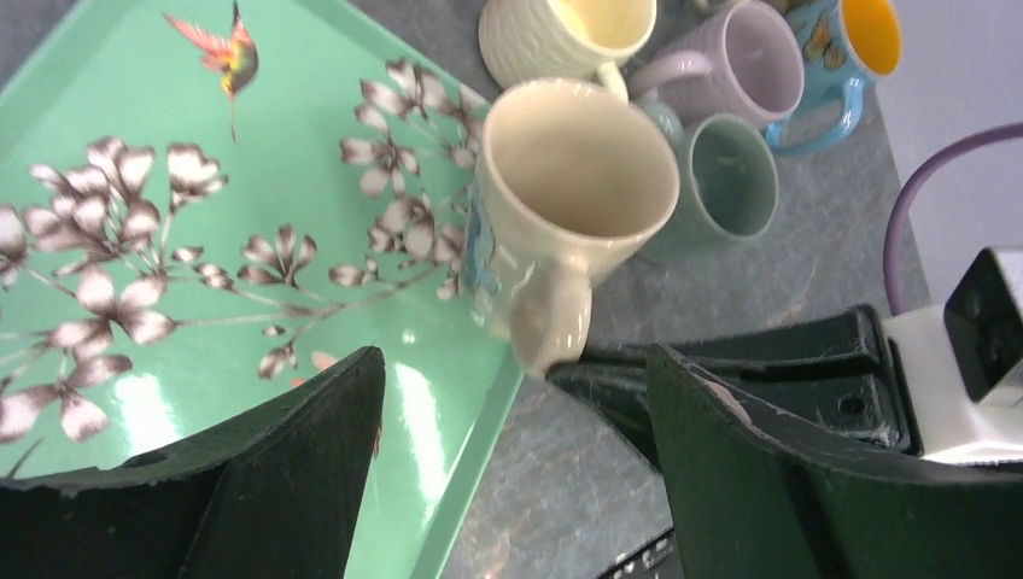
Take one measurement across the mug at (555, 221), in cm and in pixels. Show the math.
Actual size: about 7.3 cm
Endpoints: (475, 170), (619, 263)
Size in pixels = sqrt((619 - 475)^2 + (263 - 170)^2) = 171 px
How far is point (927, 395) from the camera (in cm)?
18.8
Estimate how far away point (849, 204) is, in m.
0.57
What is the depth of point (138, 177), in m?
0.27
